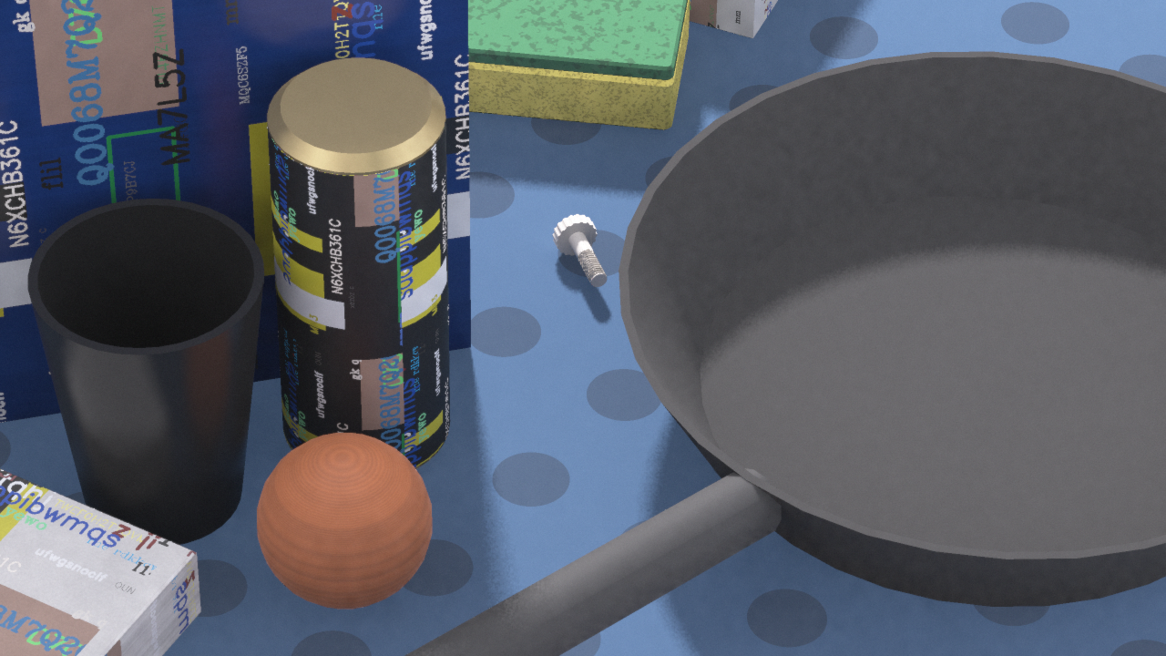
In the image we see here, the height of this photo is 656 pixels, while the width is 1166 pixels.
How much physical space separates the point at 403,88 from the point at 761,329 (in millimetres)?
177

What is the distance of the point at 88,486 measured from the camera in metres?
1.262

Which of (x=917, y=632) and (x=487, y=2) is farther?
(x=487, y=2)

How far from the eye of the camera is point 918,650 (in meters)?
1.241

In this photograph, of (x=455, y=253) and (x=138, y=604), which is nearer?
(x=138, y=604)

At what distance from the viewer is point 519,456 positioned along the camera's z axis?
4.267ft

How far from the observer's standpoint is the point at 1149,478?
50.82 inches

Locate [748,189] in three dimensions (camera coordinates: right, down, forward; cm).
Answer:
(5.5, -4.6, 136.2)

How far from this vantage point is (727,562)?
4.157 feet

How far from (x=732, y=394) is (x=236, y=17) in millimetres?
211

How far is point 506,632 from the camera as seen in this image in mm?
1156

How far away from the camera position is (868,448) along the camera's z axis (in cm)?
129.9

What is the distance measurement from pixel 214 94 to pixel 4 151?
65 mm

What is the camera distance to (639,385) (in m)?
1.326

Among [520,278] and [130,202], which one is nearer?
[130,202]

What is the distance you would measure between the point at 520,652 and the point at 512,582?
10.4 centimetres

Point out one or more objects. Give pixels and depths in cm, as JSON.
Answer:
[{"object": "can", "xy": [362, 255], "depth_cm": 122.3}, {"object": "ball", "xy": [344, 520], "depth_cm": 121.4}]

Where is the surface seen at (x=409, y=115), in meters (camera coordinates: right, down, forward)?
(-0.051, -0.063, 1.215)
